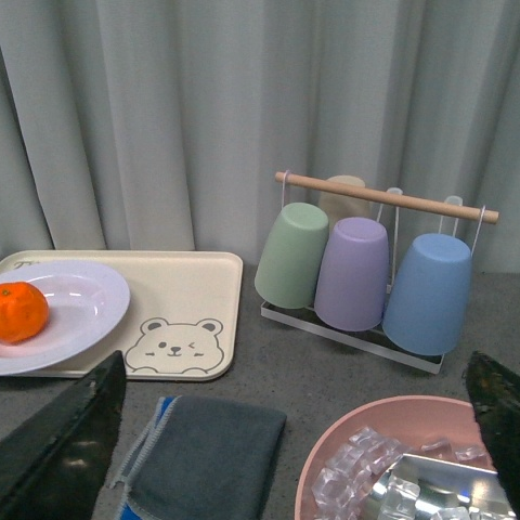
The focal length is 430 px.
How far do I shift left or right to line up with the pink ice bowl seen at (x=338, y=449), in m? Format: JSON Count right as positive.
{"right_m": 0.05}

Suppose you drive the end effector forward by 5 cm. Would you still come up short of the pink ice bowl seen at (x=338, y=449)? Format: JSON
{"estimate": true}

